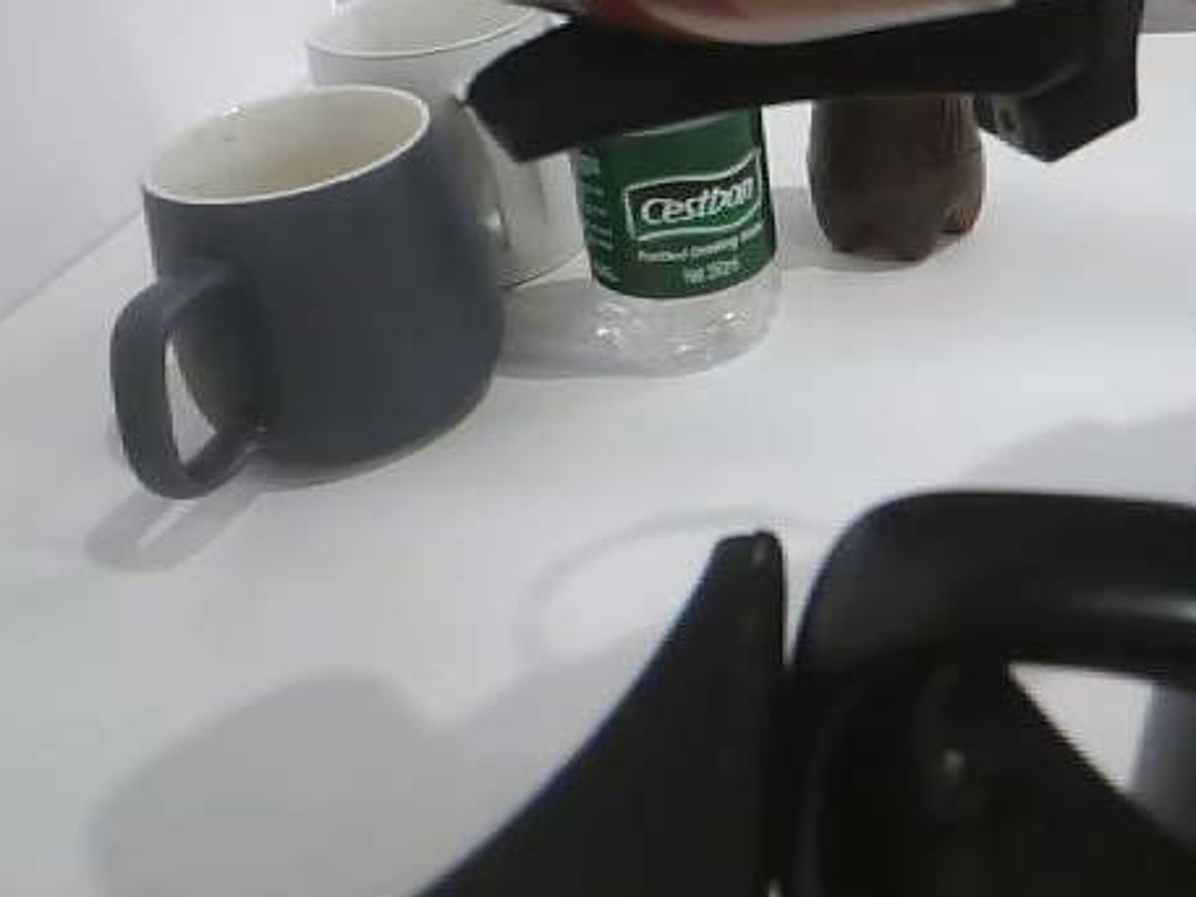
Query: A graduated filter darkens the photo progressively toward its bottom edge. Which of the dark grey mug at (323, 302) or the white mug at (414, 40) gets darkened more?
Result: the dark grey mug
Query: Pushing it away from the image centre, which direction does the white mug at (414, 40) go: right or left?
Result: left
